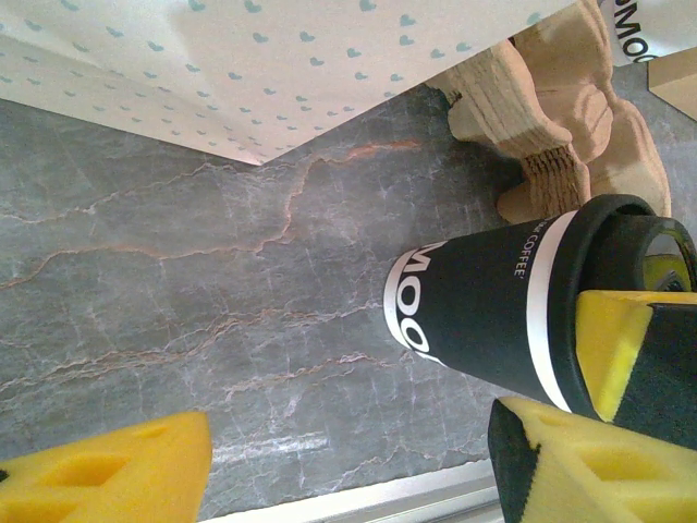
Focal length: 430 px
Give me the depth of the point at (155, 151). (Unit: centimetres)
17.3
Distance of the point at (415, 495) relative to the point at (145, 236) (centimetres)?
20.2
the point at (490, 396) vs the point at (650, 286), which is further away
point at (490, 396)
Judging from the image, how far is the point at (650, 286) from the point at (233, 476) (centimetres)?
18.0
